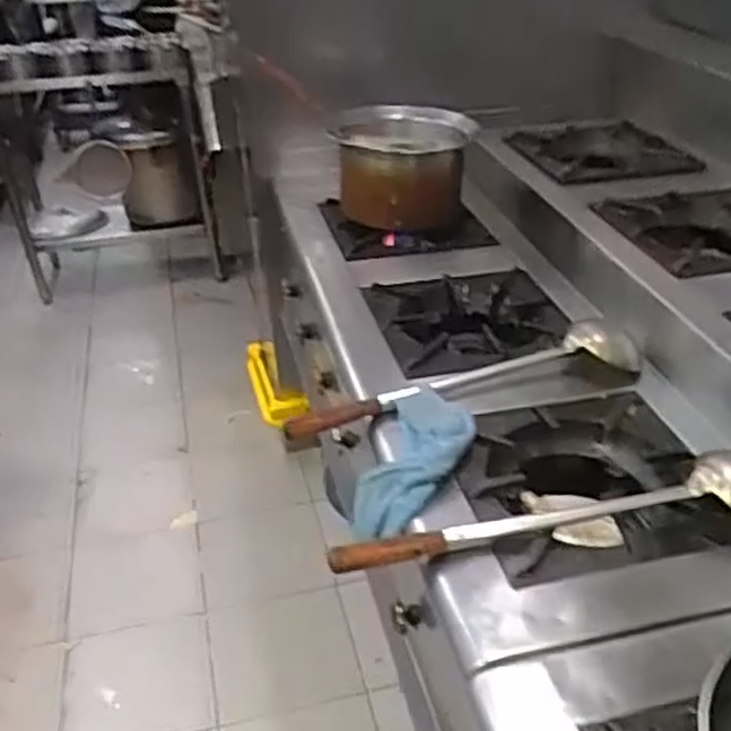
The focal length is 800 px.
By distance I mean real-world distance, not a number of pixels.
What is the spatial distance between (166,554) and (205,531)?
0.122m

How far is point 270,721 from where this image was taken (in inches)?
60.43

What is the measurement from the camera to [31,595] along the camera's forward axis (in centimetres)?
184.9

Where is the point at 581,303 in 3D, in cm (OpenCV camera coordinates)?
(36.7, -10.5, 136.4)

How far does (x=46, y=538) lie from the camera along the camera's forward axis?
6.546ft

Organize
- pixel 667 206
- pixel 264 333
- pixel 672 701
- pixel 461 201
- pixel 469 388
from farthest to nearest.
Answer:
pixel 264 333 > pixel 461 201 > pixel 667 206 > pixel 469 388 > pixel 672 701

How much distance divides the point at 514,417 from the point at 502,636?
1.234 ft

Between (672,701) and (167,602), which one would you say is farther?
(167,602)

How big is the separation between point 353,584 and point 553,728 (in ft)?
3.875

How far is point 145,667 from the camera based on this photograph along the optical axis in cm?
169.2

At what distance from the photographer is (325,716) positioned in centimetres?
152.6

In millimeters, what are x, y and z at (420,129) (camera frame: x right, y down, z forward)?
(113, -473, 1657)

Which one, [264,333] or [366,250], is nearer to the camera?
[366,250]

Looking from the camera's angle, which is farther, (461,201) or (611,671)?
(461,201)

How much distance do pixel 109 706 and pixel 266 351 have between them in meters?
1.102

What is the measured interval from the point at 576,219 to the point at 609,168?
16.6cm

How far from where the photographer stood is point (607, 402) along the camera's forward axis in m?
1.091

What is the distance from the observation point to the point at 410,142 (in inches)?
66.24

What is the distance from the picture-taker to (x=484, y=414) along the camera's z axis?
107.0 cm

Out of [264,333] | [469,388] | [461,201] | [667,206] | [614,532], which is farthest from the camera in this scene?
[264,333]

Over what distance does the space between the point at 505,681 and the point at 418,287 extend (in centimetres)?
82.7

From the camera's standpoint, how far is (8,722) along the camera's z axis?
1.566 m

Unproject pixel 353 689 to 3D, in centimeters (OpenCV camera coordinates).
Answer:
(-2.5, 65.2, 157.2)
